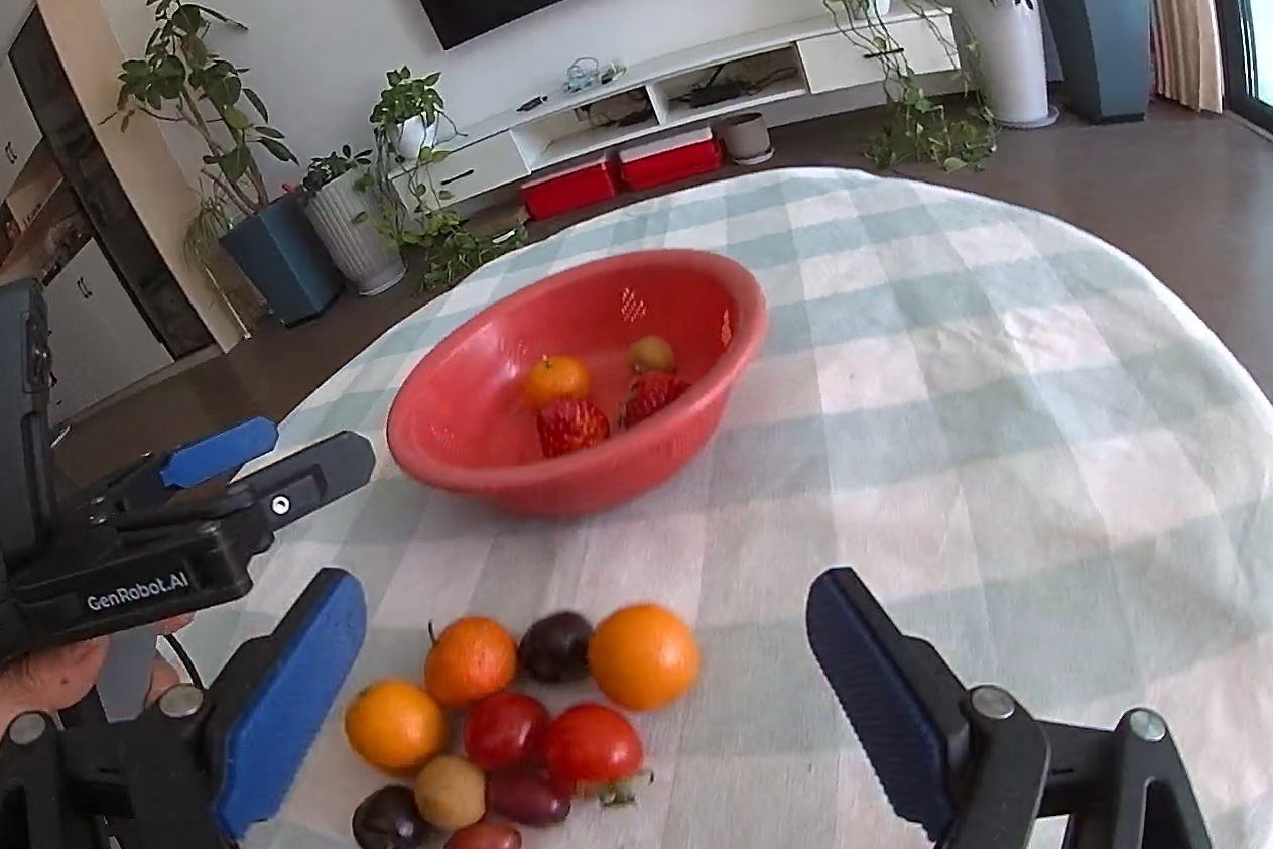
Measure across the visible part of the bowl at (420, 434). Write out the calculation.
True span: about 17.1 cm
Edges: (401, 470), (767, 311)
Apparent span = sqrt((767 - 401)^2 + (470 - 311)^2) = 399 px
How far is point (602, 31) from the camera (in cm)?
191.7
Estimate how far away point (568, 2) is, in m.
1.86
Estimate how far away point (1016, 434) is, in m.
0.21
